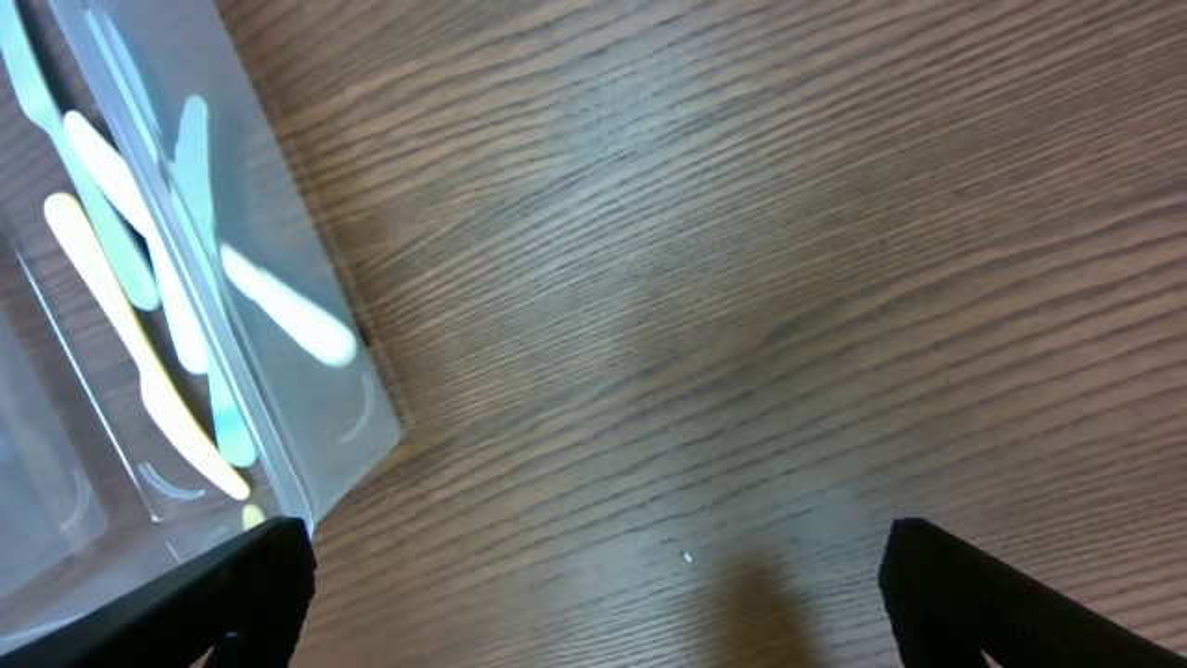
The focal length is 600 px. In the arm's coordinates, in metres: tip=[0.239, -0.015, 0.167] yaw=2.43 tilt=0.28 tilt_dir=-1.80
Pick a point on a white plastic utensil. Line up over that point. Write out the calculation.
White plastic utensil: at (67, 221)
Where the gripper would land: (643, 338)
Error right in the picture ≈ -0.283 m
Error up in the picture ≈ 0.051 m
Picture right, in the arm's axes = (cos(yaw), sin(yaw)) = (cos(2.43), sin(2.43)) = (-0.757, 0.653)
Picture up, in the arm's axes = (-sin(yaw), cos(yaw)) = (-0.653, -0.757)
Move = error right · picture right + error up · picture up = -0.283 · (-0.757, 0.653) + 0.051 · (-0.653, -0.757) = (0.181, -0.223) m
New position = tip + move = (0.239, -0.015) + (0.181, -0.223) = (0.420, -0.238) m
Distance to move = √(0.181² + (-0.223)²) = 0.287 m
Lined up before moving (within 0.02 m)? 0.287 ≥ 0.02, so no
